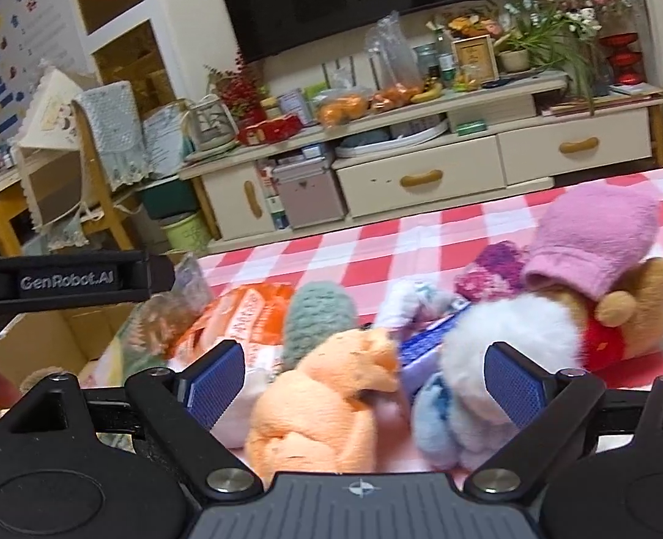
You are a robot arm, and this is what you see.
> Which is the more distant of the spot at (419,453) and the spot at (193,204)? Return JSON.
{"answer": "spot at (193,204)"}
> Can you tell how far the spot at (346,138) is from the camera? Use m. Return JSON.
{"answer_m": 1.33}
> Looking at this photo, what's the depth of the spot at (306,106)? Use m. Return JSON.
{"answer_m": 1.39}
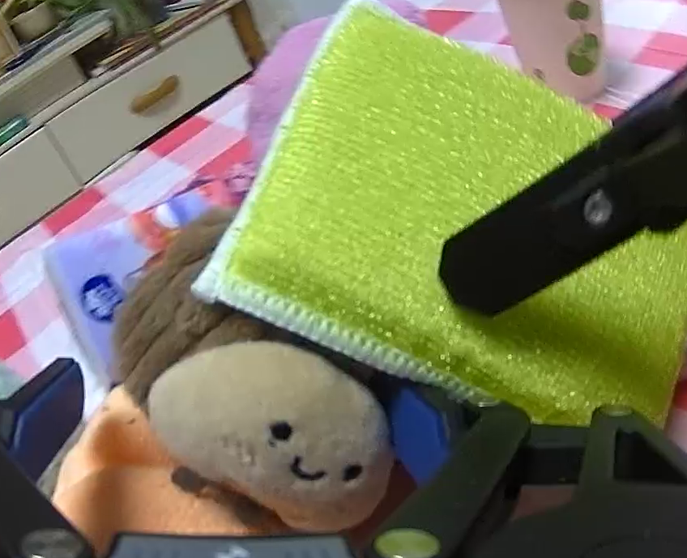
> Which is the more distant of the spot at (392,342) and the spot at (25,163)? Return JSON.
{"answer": "spot at (25,163)"}
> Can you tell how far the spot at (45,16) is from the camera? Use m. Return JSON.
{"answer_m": 1.08}
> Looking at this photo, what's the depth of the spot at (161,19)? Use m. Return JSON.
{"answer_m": 1.20}
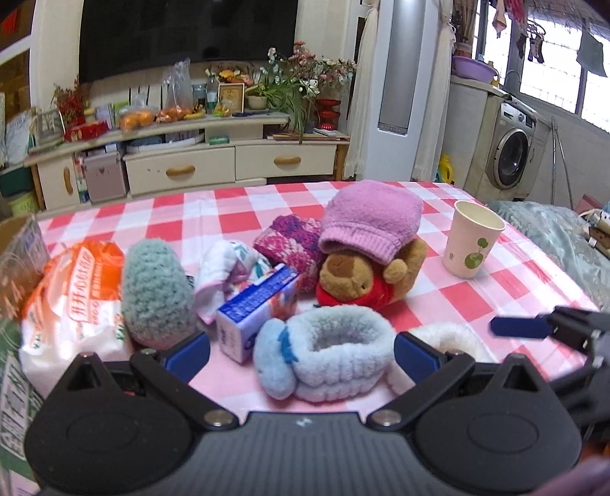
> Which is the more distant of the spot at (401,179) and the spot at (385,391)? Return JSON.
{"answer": "spot at (401,179)"}
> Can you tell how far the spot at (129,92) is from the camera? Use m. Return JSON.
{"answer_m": 0.96}
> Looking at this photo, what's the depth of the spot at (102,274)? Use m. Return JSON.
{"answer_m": 0.17}
